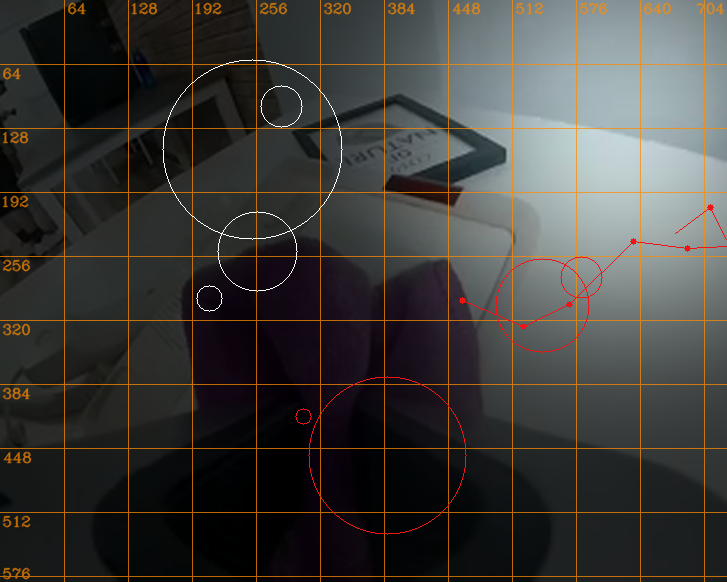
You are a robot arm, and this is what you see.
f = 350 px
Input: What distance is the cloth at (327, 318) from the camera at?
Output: 10.7 cm
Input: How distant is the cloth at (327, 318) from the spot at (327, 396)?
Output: 2.4 cm
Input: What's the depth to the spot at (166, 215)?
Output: 33.8 cm
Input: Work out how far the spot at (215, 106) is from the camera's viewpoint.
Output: 126.6 cm
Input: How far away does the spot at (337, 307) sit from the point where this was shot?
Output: 10.8 cm
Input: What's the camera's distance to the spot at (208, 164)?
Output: 40.5 cm
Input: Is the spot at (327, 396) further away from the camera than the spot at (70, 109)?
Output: No
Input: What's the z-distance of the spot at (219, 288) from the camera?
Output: 11.2 cm
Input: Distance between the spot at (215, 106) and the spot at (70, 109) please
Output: 67.5 cm
